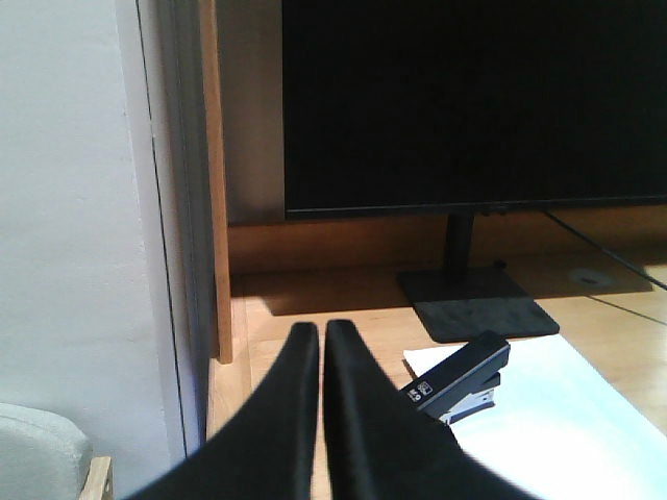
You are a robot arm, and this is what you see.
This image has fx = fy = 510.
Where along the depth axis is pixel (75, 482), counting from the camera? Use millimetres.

526 millimetres.

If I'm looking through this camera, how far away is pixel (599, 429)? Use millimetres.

506 millimetres.

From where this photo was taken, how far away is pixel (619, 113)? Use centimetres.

62.6 centimetres.

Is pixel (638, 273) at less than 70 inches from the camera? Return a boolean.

True

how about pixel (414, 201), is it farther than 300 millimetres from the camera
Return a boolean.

True

